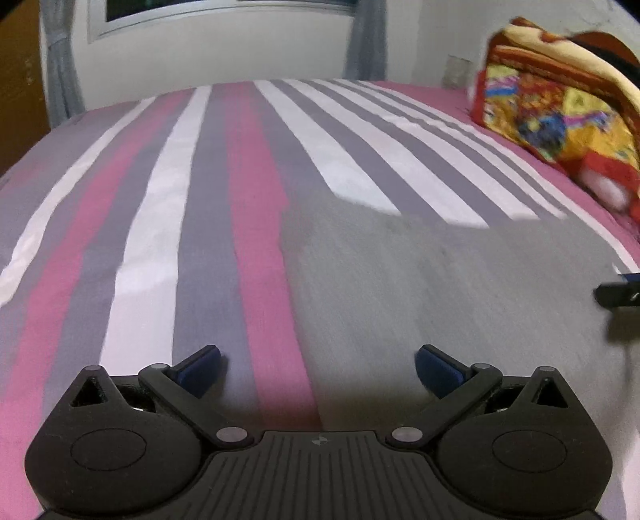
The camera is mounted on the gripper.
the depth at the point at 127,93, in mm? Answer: 1167
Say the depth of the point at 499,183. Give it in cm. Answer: 36.0
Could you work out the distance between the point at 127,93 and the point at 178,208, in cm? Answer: 165.8
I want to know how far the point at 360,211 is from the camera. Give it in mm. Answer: 259
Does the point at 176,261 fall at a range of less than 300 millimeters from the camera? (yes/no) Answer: yes
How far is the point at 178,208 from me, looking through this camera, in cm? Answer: 24.9
